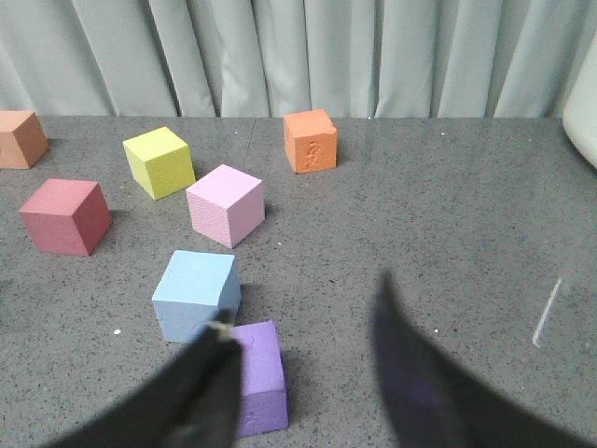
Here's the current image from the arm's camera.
**Across and up/down, how far is the purple cube located at [264, 411] from where the TCP is pointing? No need to be exact.**
3 cm to the left and 18 cm down, then it's aligned.

**In gripper-forward terms, how far away is the purple cube located at [264, 411] from the tips? No need to be exact.**
Approx. 17 cm.

**What's the distance from the claw tips to the smooth blue block located at [200, 284]? No need to be exact.**
The gap is 30 cm.

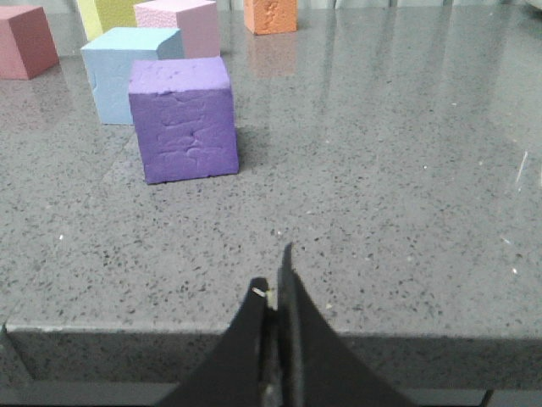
**Across and up/down, how far is the smooth blue block located at [110, 55] from where the TCP is pointing? No need to be exact.**
12 cm to the left and 6 cm up, then it's aligned.

**In gripper-forward terms, how far away is the smooth blue block located at [110, 55] from the tips? No need to be exact.**
Approx. 23 cm.

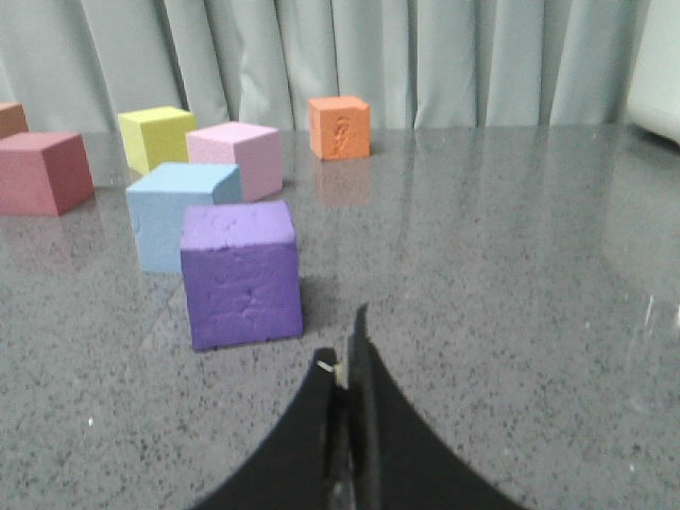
**In gripper-forward terms, how far away is the smooth blue block located at [159, 199] from the tips? No need to be exact.**
Approx. 23 cm.

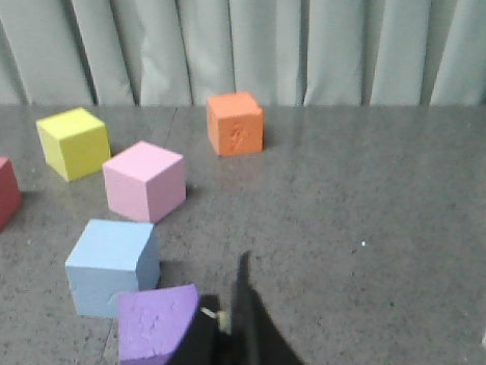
**In gripper-forward terms, how far away is the smooth blue block located at [113, 260] from the tips? No need to be exact.**
Approx. 27 cm.

